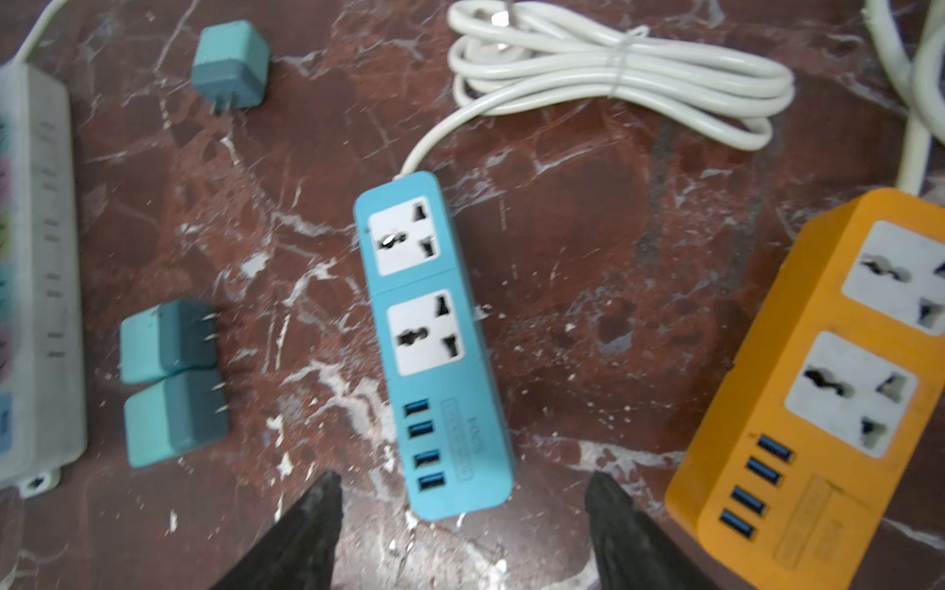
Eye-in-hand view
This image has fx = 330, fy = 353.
From the current fingertip position, the teal plug at (231, 62) is reached by moving 16 cm left, 12 cm up and 21 cm forward.
The lateral correction needed for the orange power strip at (805, 441) is to the right.
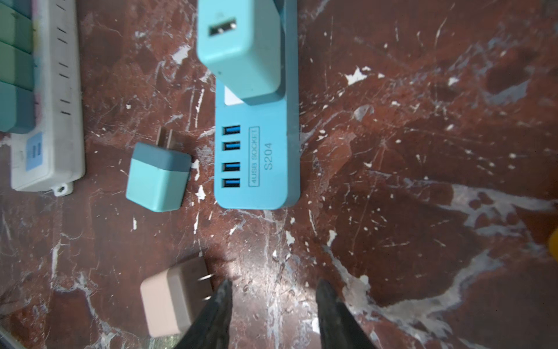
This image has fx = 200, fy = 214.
From the current fingertip position, the teal cube plug at (159, 166) is reached by moving 9 cm left, 3 cm up and 7 cm forward.
The lateral correction needed for the blue power strip at (256, 131) is to the left.
